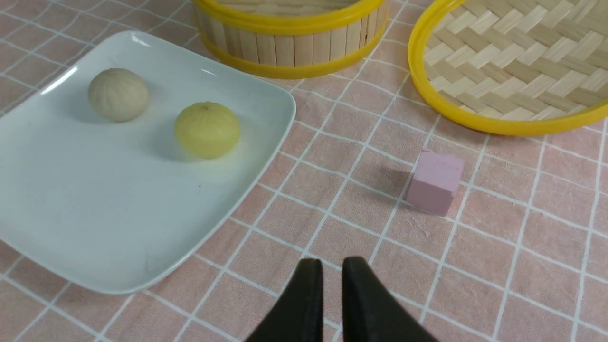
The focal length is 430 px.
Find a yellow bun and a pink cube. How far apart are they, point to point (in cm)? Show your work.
Yellow bun: at (207, 126), depth ≈ 35.5 cm
Pink cube: at (438, 172), depth ≈ 33.6 cm
Difference in the image plane ≈ 18.8 cm
Depth difference = 35.5 - 33.6 = 1.9 cm
Total distance = √(difference in the image plane² + depth difference²) = √(18.8² + 1.9²) = 18.9 cm
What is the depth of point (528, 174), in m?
0.38
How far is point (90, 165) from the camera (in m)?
0.38
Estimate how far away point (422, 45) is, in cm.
47.4
